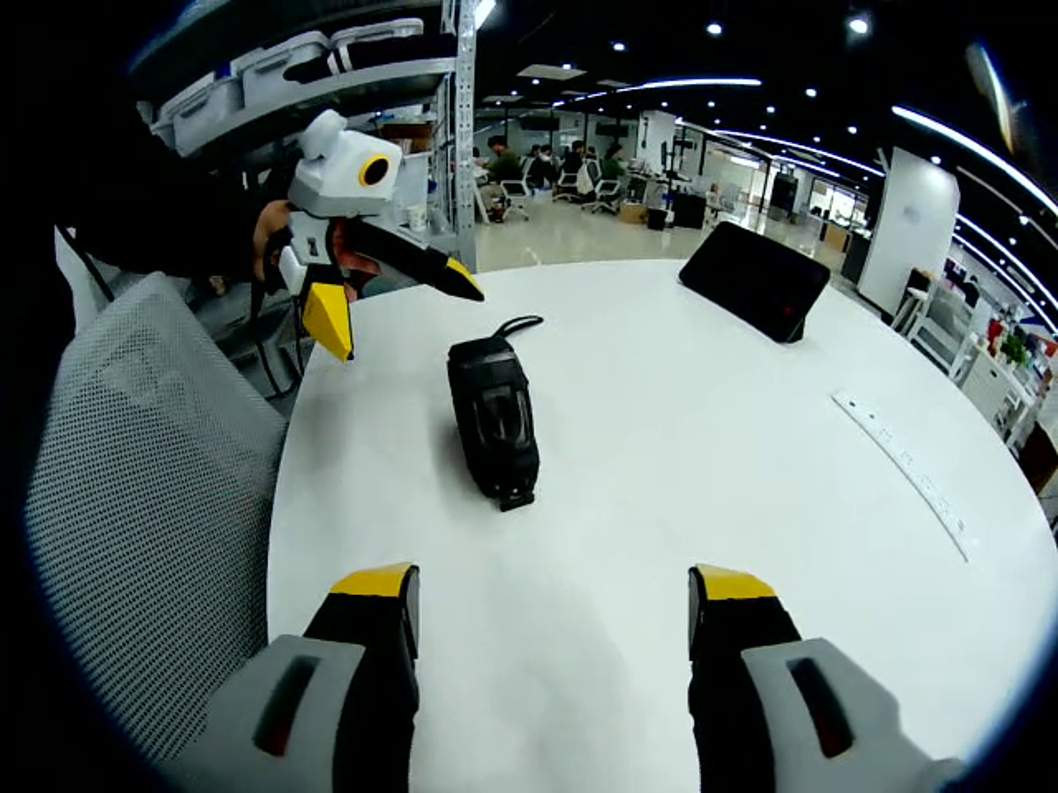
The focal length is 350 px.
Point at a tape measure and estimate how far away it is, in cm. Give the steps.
Location: (495, 420)
Opposite edges: (455, 411), (531, 413)
Span in the image = √((531 − 455)² + (413 − 411)²) = 76 px
Actual span ≈ 4.5 cm
Depth = focal length × actual span ÷ span in the image = 350 × 4.5 ÷ 76 = 20.7 cm
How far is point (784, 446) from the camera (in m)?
0.27
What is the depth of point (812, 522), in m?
0.20
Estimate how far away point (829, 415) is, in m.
0.30
